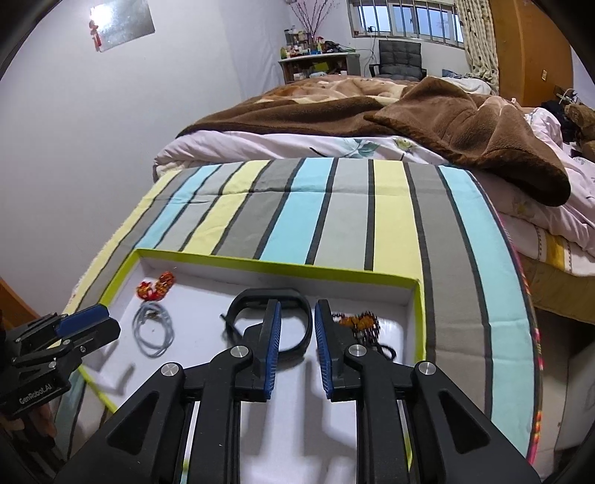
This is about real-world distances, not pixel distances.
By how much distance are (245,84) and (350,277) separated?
6.663 feet

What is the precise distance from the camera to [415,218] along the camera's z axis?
0.711 ft

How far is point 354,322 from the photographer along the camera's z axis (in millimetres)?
135

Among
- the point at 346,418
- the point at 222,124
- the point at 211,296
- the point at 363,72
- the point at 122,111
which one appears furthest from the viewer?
the point at 363,72

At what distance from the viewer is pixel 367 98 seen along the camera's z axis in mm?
573

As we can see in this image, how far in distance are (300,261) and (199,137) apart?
0.580 m

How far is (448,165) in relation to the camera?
1.137 feet

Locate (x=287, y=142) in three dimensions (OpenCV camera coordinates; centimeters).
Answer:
(-1.9, -24.3, 47.6)

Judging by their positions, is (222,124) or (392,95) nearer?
(222,124)

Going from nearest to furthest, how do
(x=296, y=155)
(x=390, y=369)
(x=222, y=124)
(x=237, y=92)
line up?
(x=390, y=369), (x=296, y=155), (x=222, y=124), (x=237, y=92)

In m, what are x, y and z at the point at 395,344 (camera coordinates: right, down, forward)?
(0.069, 0.065, 0.138)

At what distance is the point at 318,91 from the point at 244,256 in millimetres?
895

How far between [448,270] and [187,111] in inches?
63.90

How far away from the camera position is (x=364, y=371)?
0.217ft

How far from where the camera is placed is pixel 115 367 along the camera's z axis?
15.0 centimetres

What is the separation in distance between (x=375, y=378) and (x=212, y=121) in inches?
29.92

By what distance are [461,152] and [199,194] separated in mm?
494

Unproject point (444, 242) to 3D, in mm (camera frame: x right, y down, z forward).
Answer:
(144, -8, 188)

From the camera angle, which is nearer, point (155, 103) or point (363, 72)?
point (155, 103)

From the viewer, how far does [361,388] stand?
2.44 inches

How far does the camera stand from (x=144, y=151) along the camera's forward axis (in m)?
1.032

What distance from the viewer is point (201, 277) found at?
0.205 meters
